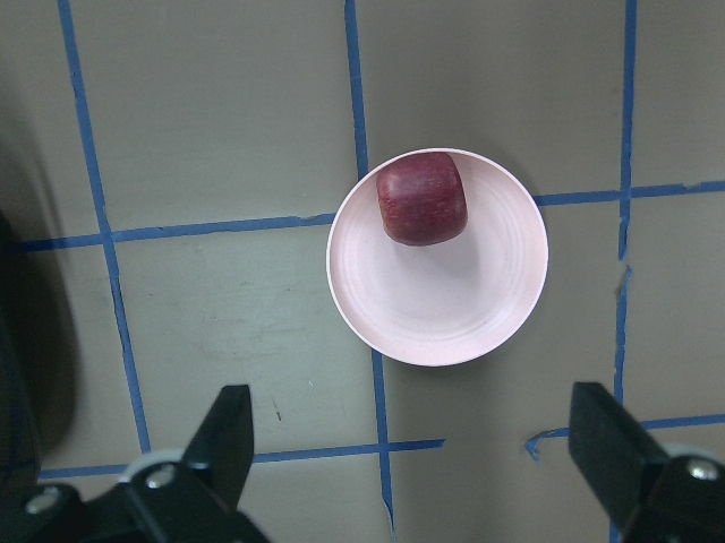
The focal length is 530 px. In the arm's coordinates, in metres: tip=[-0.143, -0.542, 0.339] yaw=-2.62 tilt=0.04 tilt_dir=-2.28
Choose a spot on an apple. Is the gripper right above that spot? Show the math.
Apple: pixel (421, 198)
Spot straight below the gripper: (378, 243)
Error right in the picture ≈ 0.031 m
Error up in the picture ≈ 0.044 m
Picture right, in the arm's axes = (cos(yaw), sin(yaw)) = (cos(-2.62), sin(-2.62)) = (-0.867, -0.498)
Picture up, in the arm's axes = (-sin(yaw), cos(yaw)) = (0.498, -0.867)
Move = error right × picture right + error up × picture up = 0.031 × (-0.867, -0.498) + 0.044 × (0.498, -0.867) = (-0.005, -0.054) m
New position = tip + move = (-0.143, -0.542) + (-0.005, -0.054) = (-0.148, -0.596) m
Distance to move = √((-0.005)² + (-0.054)²) = 0.054 m
Lined up (within 0.02 m)? 0.054 ≥ 0.02, so no
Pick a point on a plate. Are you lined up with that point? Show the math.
Plate: pixel (438, 304)
Spot straight below the gripper: (378, 243)
Error right in the picture ≈ 0.056 m
Error up in the picture ≈ -0.060 m
Picture right, in the arm's axes = (cos(yaw), sin(yaw)) = (cos(-2.62), sin(-2.62)) = (-0.867, -0.498)
Picture up, in the arm's axes = (-sin(yaw), cos(yaw)) = (0.498, -0.867)
Move = error right × picture right + error up × picture up = 0.056 × (-0.867, -0.498) + (-0.060) × (0.498, -0.867) = (-0.078, 0.024) m
New position = tip + move = (-0.143, -0.542) + (-0.078, 0.024) = (-0.221, -0.518) m
Distance to move = √((-0.078)² + 0.024²) = 0.082 m
Lined up (within 0.02 m)? 0.082 ≥ 0.02, so no
